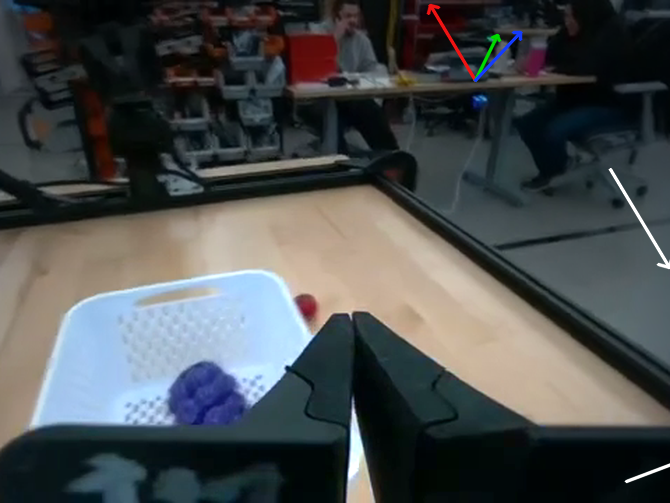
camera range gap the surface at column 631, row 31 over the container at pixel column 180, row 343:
2355 millimeters
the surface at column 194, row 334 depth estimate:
344 millimeters
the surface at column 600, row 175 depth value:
3153 millimeters
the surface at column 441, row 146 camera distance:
4063 millimeters
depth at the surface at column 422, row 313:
443 millimeters
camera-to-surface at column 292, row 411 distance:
59 millimeters
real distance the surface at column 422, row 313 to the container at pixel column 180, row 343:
227 millimeters
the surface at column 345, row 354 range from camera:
80 millimeters
